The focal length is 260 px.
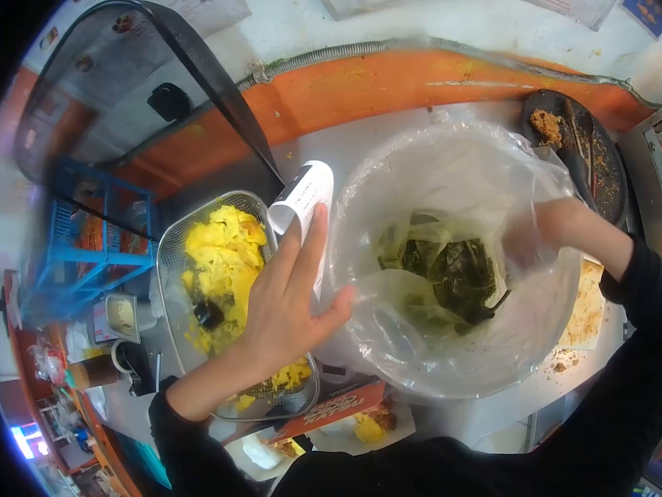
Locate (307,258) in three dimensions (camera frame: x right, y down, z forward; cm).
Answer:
(-1.6, 0.6, 17.0)

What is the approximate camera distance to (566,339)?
321mm

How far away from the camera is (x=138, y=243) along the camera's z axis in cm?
56.3

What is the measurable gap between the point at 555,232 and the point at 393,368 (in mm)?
177

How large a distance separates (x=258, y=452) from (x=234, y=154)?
0.641 m

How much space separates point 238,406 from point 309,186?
0.420 m

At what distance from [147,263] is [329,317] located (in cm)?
52.9

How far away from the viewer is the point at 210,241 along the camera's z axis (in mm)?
432

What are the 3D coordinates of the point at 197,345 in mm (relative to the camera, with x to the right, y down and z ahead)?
(-280, 194, 445)

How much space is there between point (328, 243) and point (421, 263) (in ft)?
0.804

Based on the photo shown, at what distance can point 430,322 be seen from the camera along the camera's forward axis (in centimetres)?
31.3

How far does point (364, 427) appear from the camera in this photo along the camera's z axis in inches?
14.12

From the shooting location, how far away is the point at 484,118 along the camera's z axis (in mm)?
421

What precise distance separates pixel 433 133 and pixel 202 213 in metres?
0.387

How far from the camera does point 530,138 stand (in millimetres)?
358

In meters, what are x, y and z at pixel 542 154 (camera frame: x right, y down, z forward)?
(0.230, -0.110, 0.196)

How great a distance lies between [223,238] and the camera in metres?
0.434

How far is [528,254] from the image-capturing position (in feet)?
0.585
